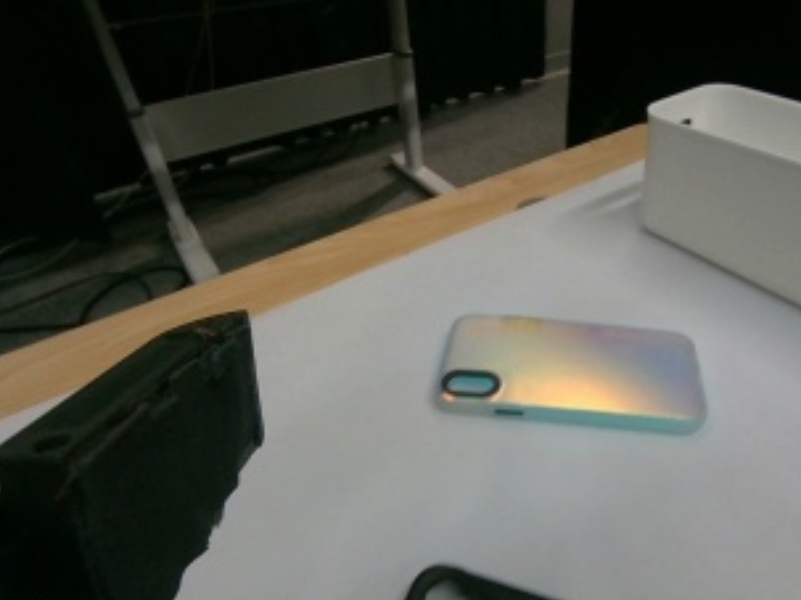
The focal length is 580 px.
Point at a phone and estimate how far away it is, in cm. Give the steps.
Position in the image: (577, 374)
Endpoints: (446, 360), (701, 384)
Size in the image = sqrt((701 - 446)**2 + (384 - 360)**2) = 256 px
Actual size ~ 14.3 cm
Distance = focal length * actual size / size in the image = 580 * 14.3 / 256 = 32.4 cm
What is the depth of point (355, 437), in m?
0.30
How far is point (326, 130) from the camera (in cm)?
218.1
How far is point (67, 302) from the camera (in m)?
1.46
